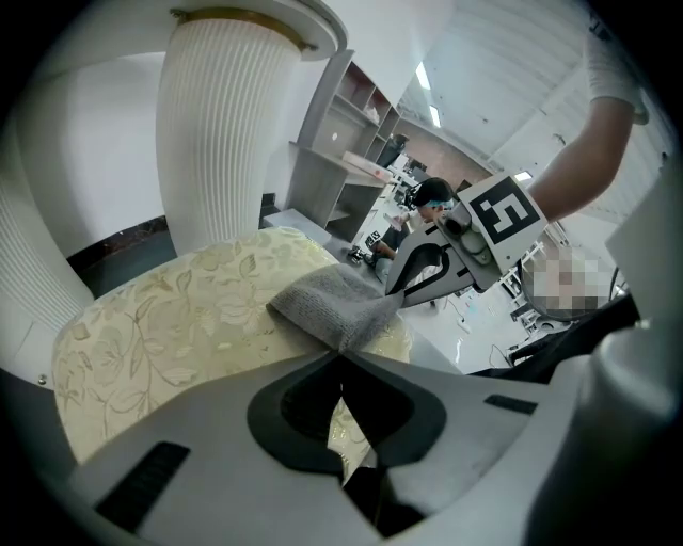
Is the gap between the camera and the spot at pixel x=435, y=323 smaller than 60 centimeters? True or false?

false

What's the straight distance from the spot at pixel x=331, y=246 over to the cloth at x=333, y=302 (cm)? Digits only.

139

I want to know how far the spot at pixel x=401, y=157 is from the spot at pixel x=485, y=322. Answer in cm. Digits only.

336

Compute the depth of the cloth at x=333, y=302 in camera coordinates. Answer in cm. Digits only.

14

Can you tell if the spot at pixel x=403, y=373 is more than 11 centimeters away from the camera? True or false?

false

